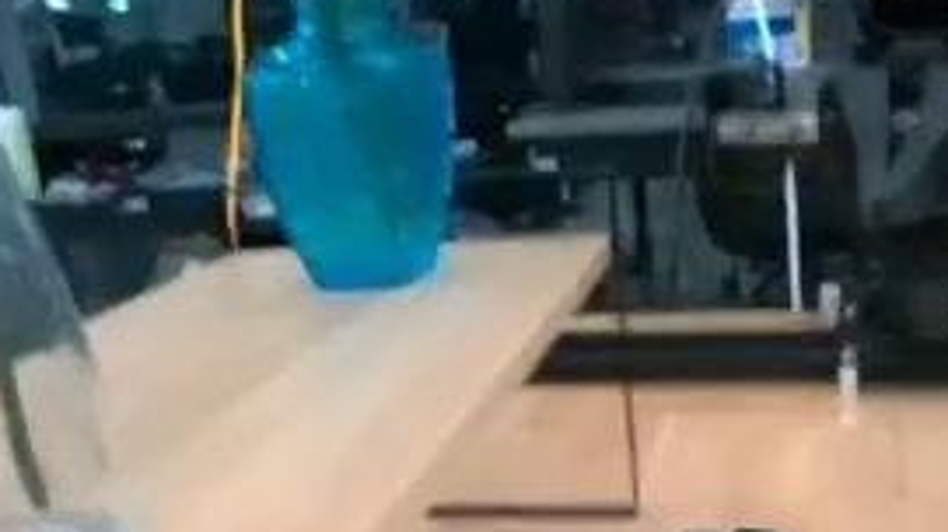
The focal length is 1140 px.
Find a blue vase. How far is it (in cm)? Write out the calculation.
Pixel: (348, 89)
Edges: (250, 124), (453, 124)
Apparent span = 453 - 250 = 203 px
Physical span ≈ 8.2 cm
Distance from the camera = focal length * physical span / apparent span = 1140 * 8.2 / 203 = 46.0 cm
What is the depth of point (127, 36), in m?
3.44
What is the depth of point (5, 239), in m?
0.21
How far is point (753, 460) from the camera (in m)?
0.66
